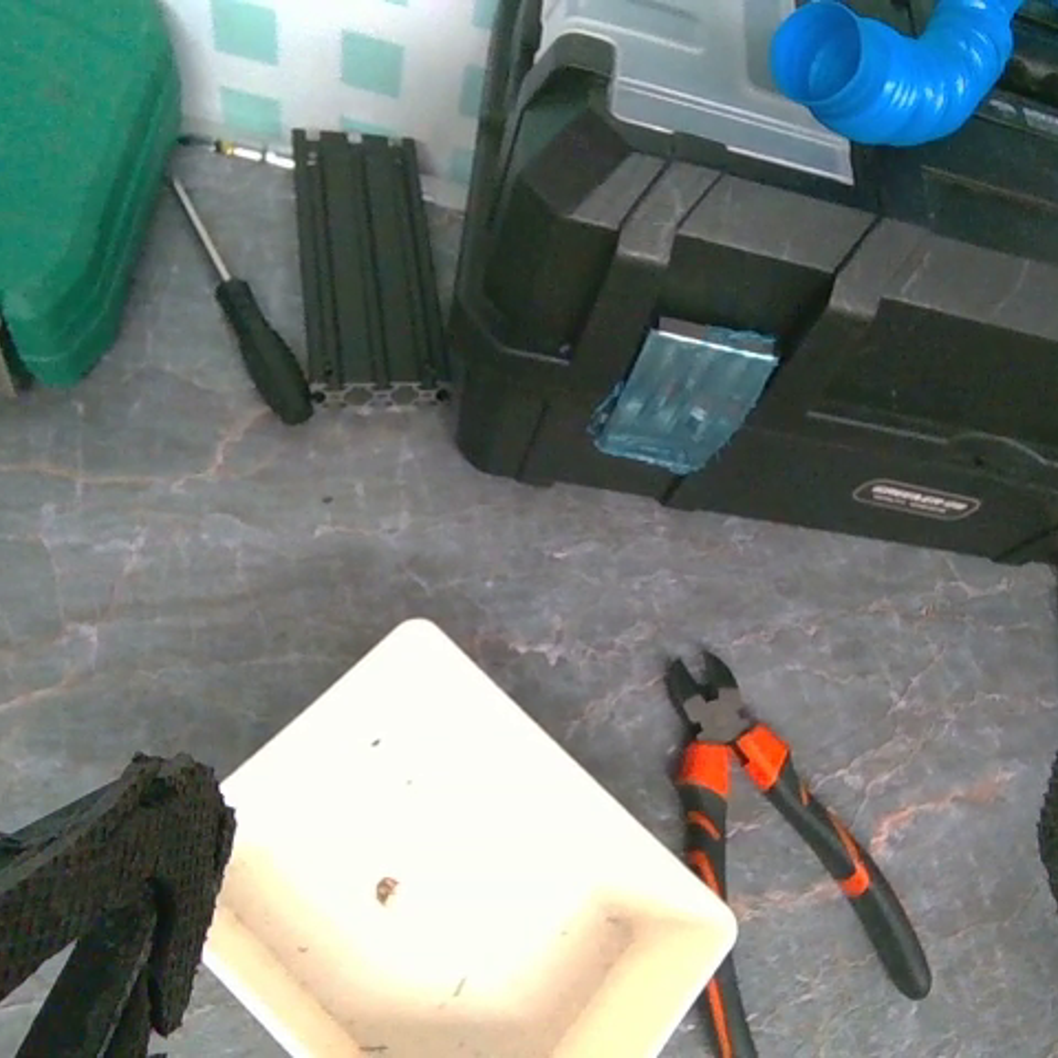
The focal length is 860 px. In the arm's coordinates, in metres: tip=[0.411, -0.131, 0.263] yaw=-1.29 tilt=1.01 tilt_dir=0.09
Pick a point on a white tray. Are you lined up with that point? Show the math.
White tray: at (437, 891)
Where the gripper would land if it went straight down: (449, 981)
Offset right in the picture ≈ -0.008 m
Offset up in the picture ≈ 0.029 m
Picture right, in the arm's axes = (cos(yaw), sin(yaw)) = (cos(-1.29), sin(-1.29)) = (0.277, -0.961)
Picture up, in the arm's axes = (-sin(yaw), cos(yaw)) = (0.961, 0.277)
Move = offset right × picture right + offset up × picture up = -0.008 × (0.277, -0.961) + 0.029 × (0.961, 0.277) = (0.026, 0.016) m
New position = tip + move = (0.411, -0.131) + (0.026, 0.016) = (0.437, -0.115) m
Distance to move = √(0.026² + 0.016²) = 0.031 m
Lined up (within 0.02 m)? 0.031 ≥ 0.02, so no
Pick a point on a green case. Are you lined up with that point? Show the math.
Green case: at (49, 126)
Where the gripper would land if it went straight down: (449, 981)
Offset right in the picture ≈ -0.204 m
Offset up in the picture ≈ 0.301 m
Picture right, in the arm's axes = (cos(yaw), sin(yaw)) = (cos(-1.29), sin(-1.29)) = (0.277, -0.961)
Picture up, in the arm's axes = (-sin(yaw), cos(yaw)) = (0.961, 0.277)
Move = offset right × picture right + offset up × picture up = -0.204 × (0.277, -0.961) + 0.301 × (0.961, 0.277) = (0.233, 0.279) m
New position = tip + move = (0.411, -0.131) + (0.233, 0.279) = (0.644, 0.148) m
Distance to move = √(0.233² + 0.279²) = 0.363 m
Lined up (within 0.02 m)? 0.363 ≥ 0.02, so no
